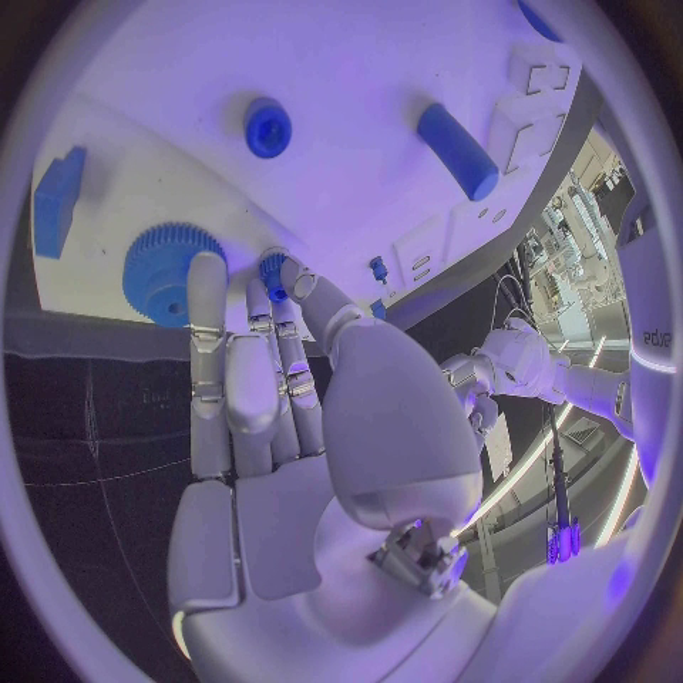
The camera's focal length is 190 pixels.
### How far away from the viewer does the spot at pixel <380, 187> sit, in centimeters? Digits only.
10.6

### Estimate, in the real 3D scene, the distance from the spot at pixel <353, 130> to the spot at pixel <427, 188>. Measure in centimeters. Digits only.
8.0

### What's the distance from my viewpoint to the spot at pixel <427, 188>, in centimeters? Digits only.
11.8

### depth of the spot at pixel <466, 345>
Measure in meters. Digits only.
0.672

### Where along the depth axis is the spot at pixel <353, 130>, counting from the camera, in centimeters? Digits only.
6.9

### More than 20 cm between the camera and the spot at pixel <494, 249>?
Yes

